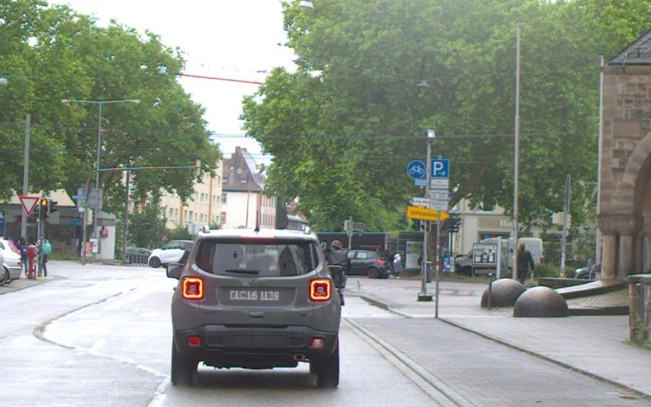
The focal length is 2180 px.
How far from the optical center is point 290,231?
2281 cm

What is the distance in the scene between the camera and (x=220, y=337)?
72.7 feet

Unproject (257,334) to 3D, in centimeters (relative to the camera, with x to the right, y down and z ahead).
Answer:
(-69, 133, 2213)

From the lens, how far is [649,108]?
62315 mm

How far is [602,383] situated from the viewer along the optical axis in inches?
987

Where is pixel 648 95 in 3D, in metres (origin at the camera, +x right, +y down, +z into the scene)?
(9.18, -3.06, 62.38)

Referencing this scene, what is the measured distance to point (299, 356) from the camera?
22.3 m

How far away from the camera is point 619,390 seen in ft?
78.2

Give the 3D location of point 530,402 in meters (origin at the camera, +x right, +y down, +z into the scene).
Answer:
(2.04, 1.97, 21.74)

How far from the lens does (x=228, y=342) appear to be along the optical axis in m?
22.1

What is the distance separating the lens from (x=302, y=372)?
75.3ft

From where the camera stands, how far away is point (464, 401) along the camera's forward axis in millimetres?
21583
